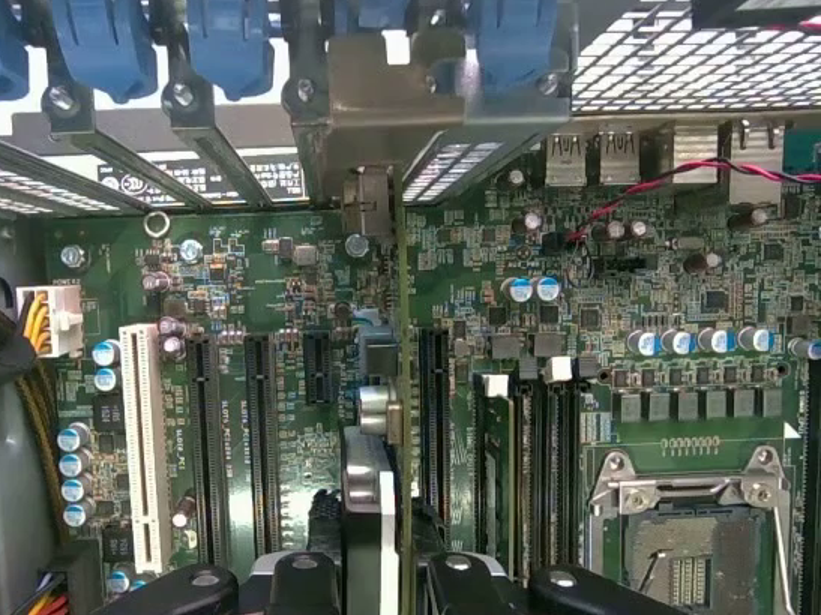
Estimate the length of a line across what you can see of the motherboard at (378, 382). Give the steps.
Physical size ≈ 27.2 cm
Endpoints: (67, 357), (807, 417)
Size in the image = √((807 - 67)² + (417 - 357)²) = 742 px
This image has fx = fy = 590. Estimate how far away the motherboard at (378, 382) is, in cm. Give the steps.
Depth = focal length × physical size / size in the image = 590 × 27.2 / 742 = 21.6 cm
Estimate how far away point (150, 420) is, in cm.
20.3
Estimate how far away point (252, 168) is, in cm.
14.4
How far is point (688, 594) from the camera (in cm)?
22.0
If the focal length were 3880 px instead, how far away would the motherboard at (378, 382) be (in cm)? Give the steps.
Depth = focal length × physical size / size in the image = 3880 × 27.2 / 742 = 142.2 cm
